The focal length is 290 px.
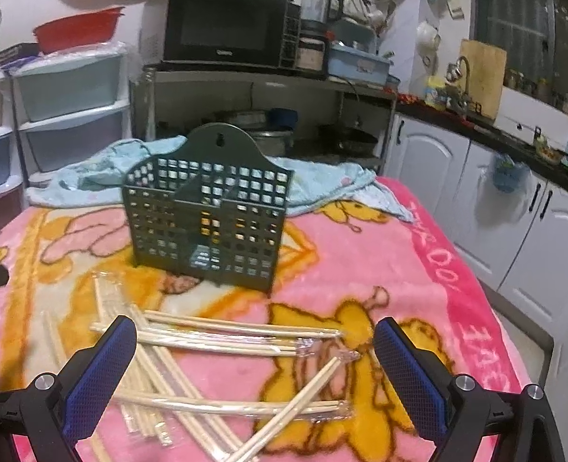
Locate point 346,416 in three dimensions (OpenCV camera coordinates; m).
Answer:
(0.055, 0.151, 0.202)

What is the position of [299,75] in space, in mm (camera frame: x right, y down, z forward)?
(67, -565, 965)

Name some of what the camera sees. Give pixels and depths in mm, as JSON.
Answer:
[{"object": "dark green lattice utensil basket", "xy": [206, 217], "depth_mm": 279}, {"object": "pink cartoon blanket", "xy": [439, 270], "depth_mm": 402}, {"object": "crumpled light-blue cloth", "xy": [330, 184], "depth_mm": 570}, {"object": "microwave shelf", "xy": [266, 75], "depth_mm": 845}]

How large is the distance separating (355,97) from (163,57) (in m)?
1.14

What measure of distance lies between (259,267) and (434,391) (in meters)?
0.25

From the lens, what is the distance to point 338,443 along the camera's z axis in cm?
18.1

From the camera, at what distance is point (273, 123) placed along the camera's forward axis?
1150 millimetres

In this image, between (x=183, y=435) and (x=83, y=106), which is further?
(x=83, y=106)

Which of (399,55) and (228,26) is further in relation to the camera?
(399,55)

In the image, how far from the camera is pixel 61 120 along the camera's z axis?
22.16 inches

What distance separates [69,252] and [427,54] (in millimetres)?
1997

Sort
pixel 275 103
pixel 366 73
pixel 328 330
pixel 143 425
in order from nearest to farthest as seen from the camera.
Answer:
pixel 143 425 < pixel 328 330 < pixel 366 73 < pixel 275 103

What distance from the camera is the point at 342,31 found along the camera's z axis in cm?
113.2

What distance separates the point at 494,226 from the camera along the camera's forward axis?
3.515ft

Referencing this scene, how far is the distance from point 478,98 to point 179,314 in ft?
6.21

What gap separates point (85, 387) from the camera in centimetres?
6.0

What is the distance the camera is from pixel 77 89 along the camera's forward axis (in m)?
0.57

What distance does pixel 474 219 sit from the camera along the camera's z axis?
1.15 meters
